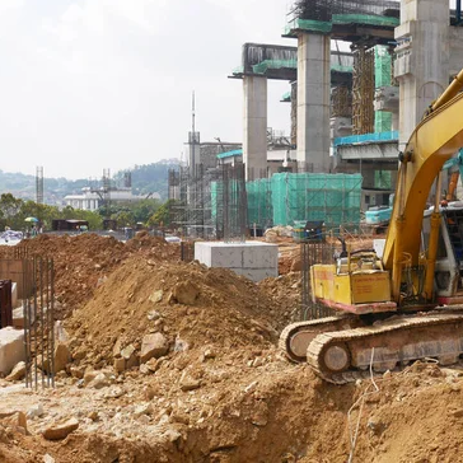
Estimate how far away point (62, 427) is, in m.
7.047
